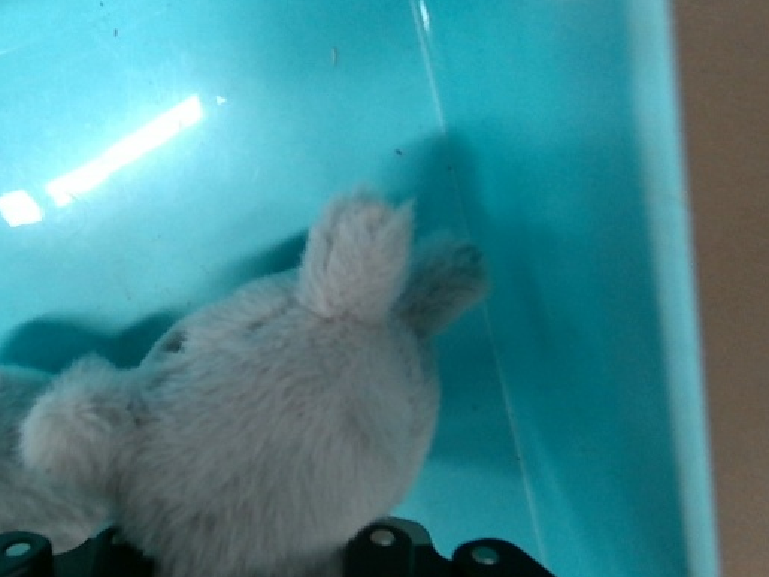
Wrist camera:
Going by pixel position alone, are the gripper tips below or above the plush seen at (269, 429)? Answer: In the photo, the gripper tips are below the plush seen at (269, 429).
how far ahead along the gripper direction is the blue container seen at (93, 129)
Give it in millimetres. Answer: The blue container seen at (93, 129) is 8 mm ahead.
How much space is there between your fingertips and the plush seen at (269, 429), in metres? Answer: About 0.065 m straight-line.
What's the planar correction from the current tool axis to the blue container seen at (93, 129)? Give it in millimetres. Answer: The alignment correction needed for the blue container seen at (93, 129) in the gripper frame is 51 mm to the left and 108 mm up.
